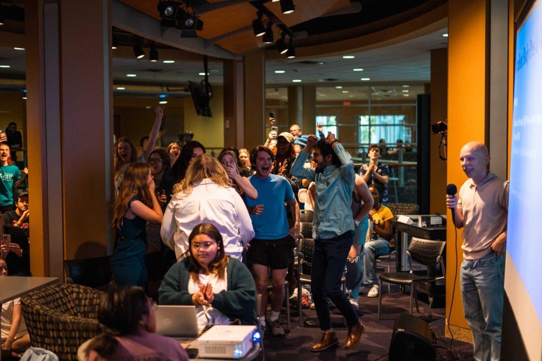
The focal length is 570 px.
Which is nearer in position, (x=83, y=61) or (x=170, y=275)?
(x=170, y=275)

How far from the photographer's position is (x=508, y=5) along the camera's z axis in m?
4.34

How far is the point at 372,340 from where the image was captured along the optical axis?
4816mm

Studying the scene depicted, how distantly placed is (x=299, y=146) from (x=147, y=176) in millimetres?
2858

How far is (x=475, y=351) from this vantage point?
3973mm

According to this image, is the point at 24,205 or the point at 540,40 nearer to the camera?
the point at 540,40

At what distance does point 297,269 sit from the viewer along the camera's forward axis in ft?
17.9

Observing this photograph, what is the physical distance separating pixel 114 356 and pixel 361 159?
14.2m

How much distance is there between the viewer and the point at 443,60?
9703 millimetres

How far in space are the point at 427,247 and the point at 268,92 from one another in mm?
12131

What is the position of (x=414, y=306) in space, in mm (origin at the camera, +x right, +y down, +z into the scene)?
(1492, 1313, 5938)

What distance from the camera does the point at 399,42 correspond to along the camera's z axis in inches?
344

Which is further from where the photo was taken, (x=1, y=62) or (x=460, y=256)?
(x=1, y=62)

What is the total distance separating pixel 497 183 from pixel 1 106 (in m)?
14.7

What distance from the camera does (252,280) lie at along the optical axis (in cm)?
315

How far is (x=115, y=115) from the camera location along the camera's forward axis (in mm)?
19969

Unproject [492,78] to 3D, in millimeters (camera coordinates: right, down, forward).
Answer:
(1700, -781, 4379)

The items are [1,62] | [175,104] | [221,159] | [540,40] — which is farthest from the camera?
[175,104]

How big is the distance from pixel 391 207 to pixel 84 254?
5938 mm

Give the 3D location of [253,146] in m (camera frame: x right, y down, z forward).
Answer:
(-0.30, -0.58, 9.63)

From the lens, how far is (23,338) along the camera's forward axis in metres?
4.10

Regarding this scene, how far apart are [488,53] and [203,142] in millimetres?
13366

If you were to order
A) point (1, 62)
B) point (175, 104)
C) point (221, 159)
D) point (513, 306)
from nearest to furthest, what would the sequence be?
point (513, 306), point (221, 159), point (1, 62), point (175, 104)
